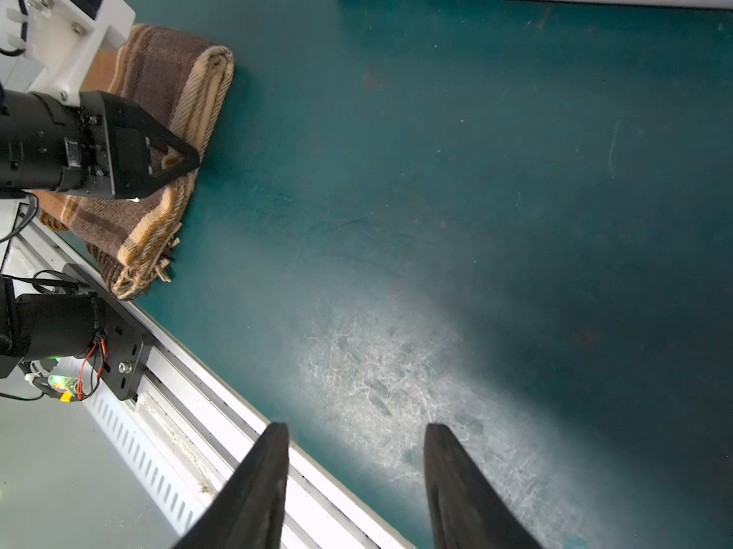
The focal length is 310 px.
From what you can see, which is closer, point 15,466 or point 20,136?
point 20,136

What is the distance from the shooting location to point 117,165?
208 mm

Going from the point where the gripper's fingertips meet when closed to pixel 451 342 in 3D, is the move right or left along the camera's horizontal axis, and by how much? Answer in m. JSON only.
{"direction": "right", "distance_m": 0.054}

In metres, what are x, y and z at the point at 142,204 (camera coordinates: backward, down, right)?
(-0.281, -0.063, -0.218)

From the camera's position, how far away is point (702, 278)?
0.159m

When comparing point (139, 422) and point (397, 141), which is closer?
point (397, 141)

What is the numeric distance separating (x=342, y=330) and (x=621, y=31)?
0.231m

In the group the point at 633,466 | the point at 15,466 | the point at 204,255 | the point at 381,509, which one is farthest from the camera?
the point at 15,466

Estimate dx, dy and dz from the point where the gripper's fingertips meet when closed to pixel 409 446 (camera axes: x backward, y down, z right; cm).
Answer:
(-10.1, 5.0, 2.9)

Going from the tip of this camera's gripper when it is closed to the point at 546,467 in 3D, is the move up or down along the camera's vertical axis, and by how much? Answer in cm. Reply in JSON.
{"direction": "down", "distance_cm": 4.5}

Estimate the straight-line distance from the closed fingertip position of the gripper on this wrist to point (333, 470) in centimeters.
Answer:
13.9

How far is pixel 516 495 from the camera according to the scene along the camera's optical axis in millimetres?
174

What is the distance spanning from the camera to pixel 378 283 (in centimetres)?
21.5

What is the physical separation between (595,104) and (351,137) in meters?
0.150

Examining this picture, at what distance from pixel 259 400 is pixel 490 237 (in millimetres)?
202

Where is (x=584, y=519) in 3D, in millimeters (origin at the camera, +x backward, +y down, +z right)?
(-164, 114, 108)

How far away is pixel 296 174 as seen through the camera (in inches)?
9.87

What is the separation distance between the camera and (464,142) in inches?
8.09

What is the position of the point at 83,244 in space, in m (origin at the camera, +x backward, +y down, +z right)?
(-0.364, -0.035, -0.364)

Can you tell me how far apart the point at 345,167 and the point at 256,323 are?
137 millimetres

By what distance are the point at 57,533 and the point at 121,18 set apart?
48.6 centimetres

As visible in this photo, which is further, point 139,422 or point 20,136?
point 139,422

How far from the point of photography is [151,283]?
0.301m

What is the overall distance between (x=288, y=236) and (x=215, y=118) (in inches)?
5.91

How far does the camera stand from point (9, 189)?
0.640 ft

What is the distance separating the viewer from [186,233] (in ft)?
0.957

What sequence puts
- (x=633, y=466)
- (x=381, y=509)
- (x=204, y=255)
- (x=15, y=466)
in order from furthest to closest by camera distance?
(x=15, y=466) → (x=204, y=255) → (x=381, y=509) → (x=633, y=466)
